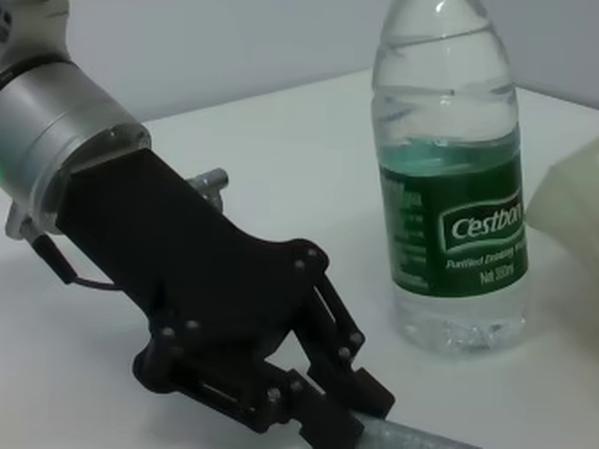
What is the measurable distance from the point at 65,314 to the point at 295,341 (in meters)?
0.13

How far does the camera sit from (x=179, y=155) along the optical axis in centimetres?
79.0

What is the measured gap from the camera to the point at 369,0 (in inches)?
37.11

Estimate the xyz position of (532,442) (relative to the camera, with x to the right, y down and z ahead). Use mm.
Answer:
(83, 77, 389)

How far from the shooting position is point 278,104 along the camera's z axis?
0.89 m

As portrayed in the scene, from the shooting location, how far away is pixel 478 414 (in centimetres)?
41.1

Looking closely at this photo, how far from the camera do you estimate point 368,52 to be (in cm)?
95.7

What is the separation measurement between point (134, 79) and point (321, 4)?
0.17 m

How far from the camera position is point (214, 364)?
0.37 metres

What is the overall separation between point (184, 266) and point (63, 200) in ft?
0.19

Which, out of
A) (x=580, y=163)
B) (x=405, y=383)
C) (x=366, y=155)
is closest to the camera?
(x=405, y=383)

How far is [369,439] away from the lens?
38.8cm

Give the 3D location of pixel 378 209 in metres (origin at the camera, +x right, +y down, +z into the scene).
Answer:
(0.046, -0.009, 0.630)

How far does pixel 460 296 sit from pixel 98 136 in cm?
15.7

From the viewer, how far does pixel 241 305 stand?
367 mm

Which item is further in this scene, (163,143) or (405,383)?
(163,143)

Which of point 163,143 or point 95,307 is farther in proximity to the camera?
point 163,143

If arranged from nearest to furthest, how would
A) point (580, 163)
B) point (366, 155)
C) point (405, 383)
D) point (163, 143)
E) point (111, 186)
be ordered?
point (111, 186), point (405, 383), point (580, 163), point (366, 155), point (163, 143)

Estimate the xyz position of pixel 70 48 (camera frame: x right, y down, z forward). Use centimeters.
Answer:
(-18.3, -14.1, 86.6)

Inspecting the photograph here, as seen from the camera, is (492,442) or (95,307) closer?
(492,442)

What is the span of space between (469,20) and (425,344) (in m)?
0.14

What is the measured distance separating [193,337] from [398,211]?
0.386 ft

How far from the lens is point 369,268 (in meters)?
0.55
